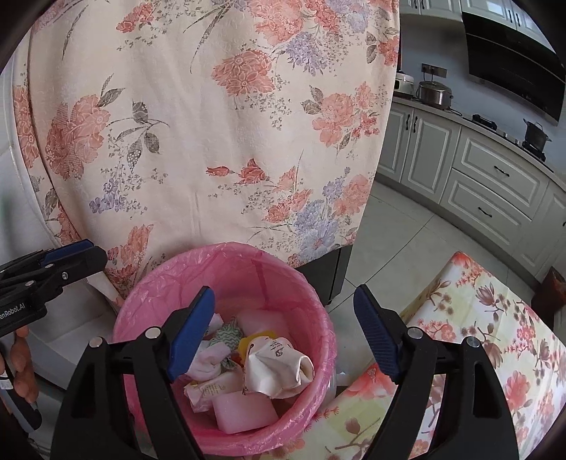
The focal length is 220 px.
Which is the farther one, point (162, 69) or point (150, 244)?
point (150, 244)

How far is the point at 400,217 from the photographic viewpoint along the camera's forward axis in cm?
141.9

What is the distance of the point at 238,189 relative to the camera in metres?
0.341

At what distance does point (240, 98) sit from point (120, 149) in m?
0.171

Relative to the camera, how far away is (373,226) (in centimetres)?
135.3

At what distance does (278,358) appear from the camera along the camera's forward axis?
0.537 ft

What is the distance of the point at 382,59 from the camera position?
33.2 centimetres

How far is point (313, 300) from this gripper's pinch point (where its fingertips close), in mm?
91

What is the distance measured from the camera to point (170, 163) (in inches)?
10.07

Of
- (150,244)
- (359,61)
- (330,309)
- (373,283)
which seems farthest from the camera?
(373,283)

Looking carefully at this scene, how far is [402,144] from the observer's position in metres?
1.421

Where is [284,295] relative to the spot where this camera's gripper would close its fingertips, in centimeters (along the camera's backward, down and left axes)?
(-13.8, 4.1, 0.1)

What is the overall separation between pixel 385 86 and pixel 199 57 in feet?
1.324

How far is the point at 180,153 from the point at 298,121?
194mm

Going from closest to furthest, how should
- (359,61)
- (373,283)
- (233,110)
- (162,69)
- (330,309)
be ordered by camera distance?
1. (162,69)
2. (233,110)
3. (359,61)
4. (330,309)
5. (373,283)

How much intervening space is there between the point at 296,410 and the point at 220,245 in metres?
0.210

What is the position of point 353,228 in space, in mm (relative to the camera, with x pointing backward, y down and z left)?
(-618, -15, -201)

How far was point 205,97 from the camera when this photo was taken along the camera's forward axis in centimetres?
23.2

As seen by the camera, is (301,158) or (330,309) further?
(330,309)

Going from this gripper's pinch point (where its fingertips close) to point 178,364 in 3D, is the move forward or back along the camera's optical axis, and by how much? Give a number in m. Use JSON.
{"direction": "back", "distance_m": 0.063}

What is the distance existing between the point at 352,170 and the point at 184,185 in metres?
0.372

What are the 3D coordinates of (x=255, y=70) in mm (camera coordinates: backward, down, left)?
(-228, -216, 38)

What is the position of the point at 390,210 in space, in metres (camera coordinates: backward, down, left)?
(-1.486, -0.175, -0.792)

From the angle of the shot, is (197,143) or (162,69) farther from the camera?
(197,143)

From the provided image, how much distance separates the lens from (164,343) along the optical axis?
0.069 m

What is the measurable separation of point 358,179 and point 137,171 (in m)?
0.477

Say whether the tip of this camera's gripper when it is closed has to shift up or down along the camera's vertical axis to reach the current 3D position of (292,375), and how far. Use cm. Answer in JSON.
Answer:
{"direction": "down", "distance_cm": 8.0}
